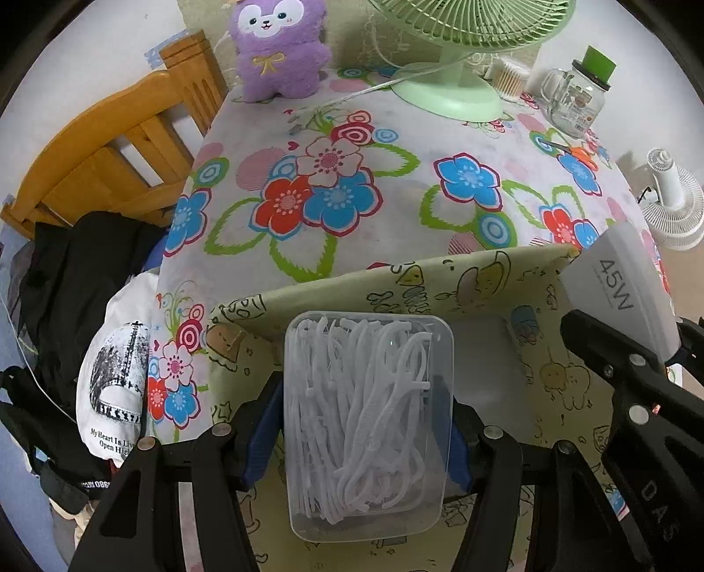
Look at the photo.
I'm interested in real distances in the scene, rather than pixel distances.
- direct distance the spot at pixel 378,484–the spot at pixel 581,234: 32.7 cm
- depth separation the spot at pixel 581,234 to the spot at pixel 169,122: 12.0 cm
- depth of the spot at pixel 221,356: 10.4 cm
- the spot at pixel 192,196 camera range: 24.7 cm
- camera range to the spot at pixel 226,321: 10.7 cm
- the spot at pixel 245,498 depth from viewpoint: 8.8 cm
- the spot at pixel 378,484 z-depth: 8.2 cm
